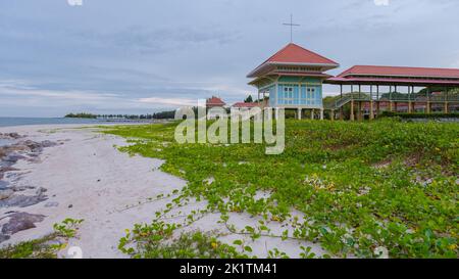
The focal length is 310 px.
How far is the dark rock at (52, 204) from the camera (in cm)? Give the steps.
Edges: (44, 205), (58, 203)
Real size ≈ 33.5 cm
Size in pixels = sqrt((58 - 44)^2 + (205 - 203)^2) = 14 px
Distance = focal length * real size / size in pixels = 310 * 33.5 / 14 = 741.8 cm
